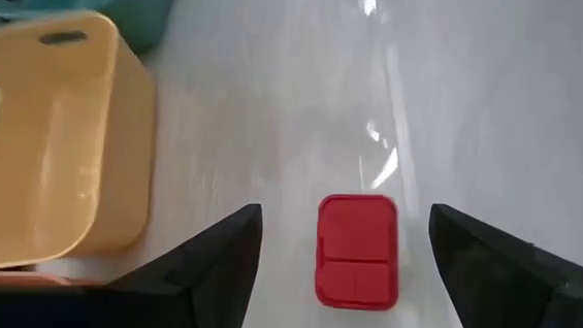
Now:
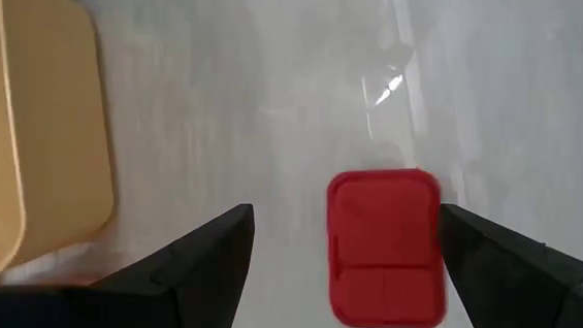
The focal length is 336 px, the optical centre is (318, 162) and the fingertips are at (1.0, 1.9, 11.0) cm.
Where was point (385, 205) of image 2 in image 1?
[358, 216]
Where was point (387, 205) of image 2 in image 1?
[360, 216]
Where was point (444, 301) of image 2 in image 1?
[396, 289]
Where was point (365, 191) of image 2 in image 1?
[345, 205]
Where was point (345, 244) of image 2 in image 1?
[329, 243]
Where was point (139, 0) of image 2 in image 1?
[191, 71]
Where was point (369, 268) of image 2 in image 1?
[345, 261]
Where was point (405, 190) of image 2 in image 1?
[373, 209]
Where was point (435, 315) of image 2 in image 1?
[390, 299]
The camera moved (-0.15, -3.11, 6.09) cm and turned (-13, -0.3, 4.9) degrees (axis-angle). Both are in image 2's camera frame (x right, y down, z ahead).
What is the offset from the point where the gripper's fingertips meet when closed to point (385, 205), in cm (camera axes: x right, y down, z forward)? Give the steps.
Match in image 1: (358, 216)
Lens distortion: small
Without the rotation = (358, 216) rotated by (13, 0.3, -4.9) degrees = (361, 136)
Shift in y = 136 − 205 = -69 px
Pixels from centre = 136 − 162 = -26 px
Depth = (focal length × move down − pixels from centre × move ahead) ÷ shift = (336 × (-3.11) − (-26) × 6.09) ÷ (-69) = (-1044.96 − (-158.34)) ÷ (-69) = -886.62 ÷ (-69) = 12.8 cm
Right of the camera = (x − centre x) × depth ÷ focal length = (385 − 318) × 12.8 ÷ 336 = 2.6 cm
Down from the camera = (y − centre y) × depth ÷ focal length = (205 − 162) × 12.8 ÷ 336 = 1.6 cm
Offset = (right, down, depth) − fingertips = (2.6, 1.6, 12.8) − (1.0, 1.9, 11.0) = (1.6, -0.3, 1.8) cm
If I closed now, would that point be between the fingertips? no
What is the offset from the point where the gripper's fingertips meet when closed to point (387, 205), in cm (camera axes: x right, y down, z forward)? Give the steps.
Match in image 1: (360, 216)
Lens distortion: small
Without the rotation = (360, 216) rotated by (13, 0.3, -4.9) degrees = (363, 136)
Shift in y = 136 − 205 = -69 px
Pixels from centre = 136 − 162 = -26 px
Depth = (focal length × move down − pixels from centre × move ahead) ÷ shift = (336 × (-3.11) − (-26) × 6.09) ÷ (-69) = (-1044.96 − (-158.34)) ÷ (-69) = -886.62 ÷ (-69) = 12.8 cm
Right of the camera = (x − centre x) × depth ÷ focal length = (387 − 318) × 12.8 ÷ 336 = 2.6 cm
Down from the camera = (y − centre y) × depth ÷ focal length = (205 − 162) × 12.8 ÷ 336 = 1.6 cm
Offset = (right, down, depth) − fingertips = (2.6, 1.6, 12.8) − (1.0, 1.9, 11.0) = (1.6, -0.3, 1.8) cm
If I closed now, would that point be between the fingertips? no
